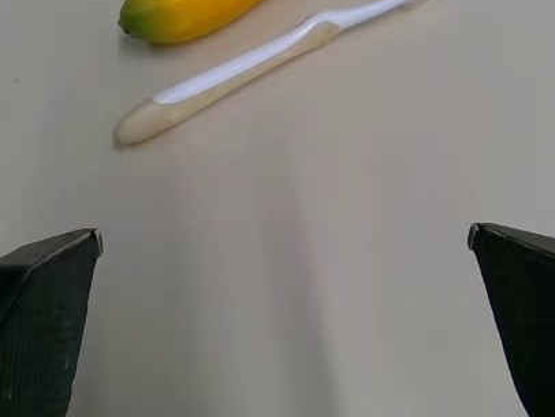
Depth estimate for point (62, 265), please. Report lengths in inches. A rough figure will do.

3 inches.

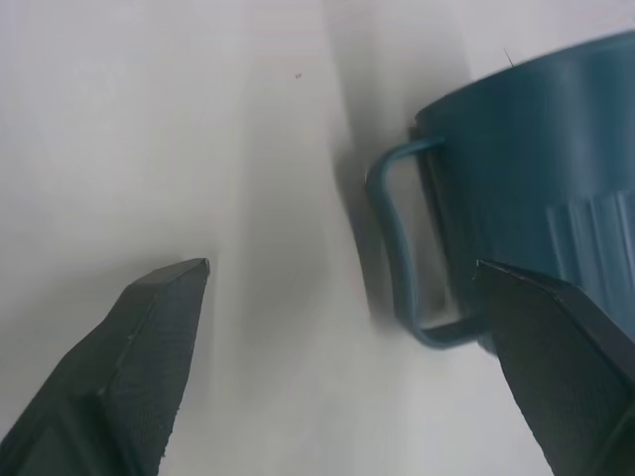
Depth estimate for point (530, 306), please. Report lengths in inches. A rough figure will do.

3 inches.

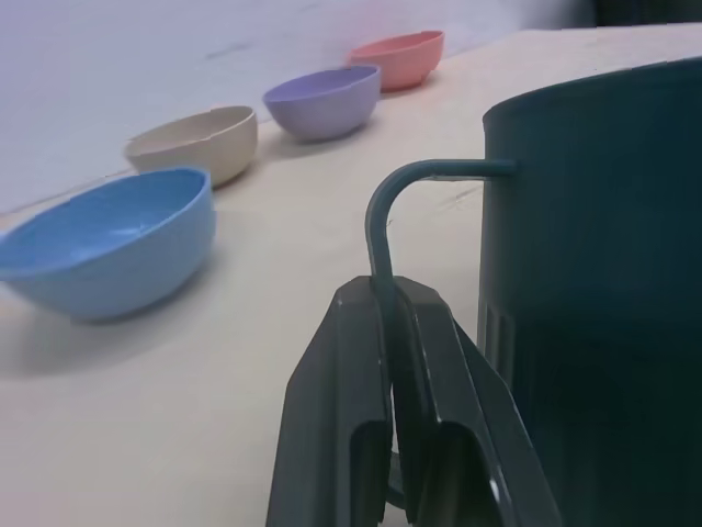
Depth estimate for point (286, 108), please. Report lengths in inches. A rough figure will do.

16 inches.

